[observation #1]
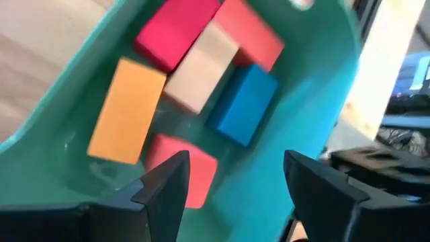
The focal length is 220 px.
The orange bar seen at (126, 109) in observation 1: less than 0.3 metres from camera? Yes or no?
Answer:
Yes
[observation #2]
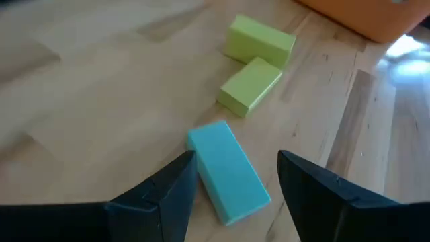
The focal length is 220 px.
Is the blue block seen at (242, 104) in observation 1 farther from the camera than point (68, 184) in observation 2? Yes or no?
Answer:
Yes
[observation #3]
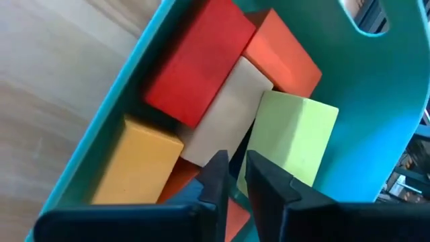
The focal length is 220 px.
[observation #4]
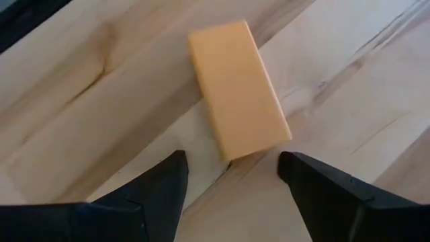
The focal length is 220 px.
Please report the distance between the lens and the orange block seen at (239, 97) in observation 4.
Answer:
0.081 metres
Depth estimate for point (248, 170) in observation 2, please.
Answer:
0.133 metres
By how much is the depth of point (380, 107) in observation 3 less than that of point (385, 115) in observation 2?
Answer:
0.079 metres
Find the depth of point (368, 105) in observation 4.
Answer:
0.095 metres
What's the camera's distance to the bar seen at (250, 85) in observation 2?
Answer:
0.179 metres
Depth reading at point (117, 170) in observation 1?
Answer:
0.161 metres
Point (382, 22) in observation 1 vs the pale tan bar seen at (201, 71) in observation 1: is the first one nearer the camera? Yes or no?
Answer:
No
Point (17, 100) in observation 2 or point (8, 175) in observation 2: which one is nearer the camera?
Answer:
Point (8, 175) in observation 2
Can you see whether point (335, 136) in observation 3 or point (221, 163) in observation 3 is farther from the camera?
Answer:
Point (335, 136) in observation 3
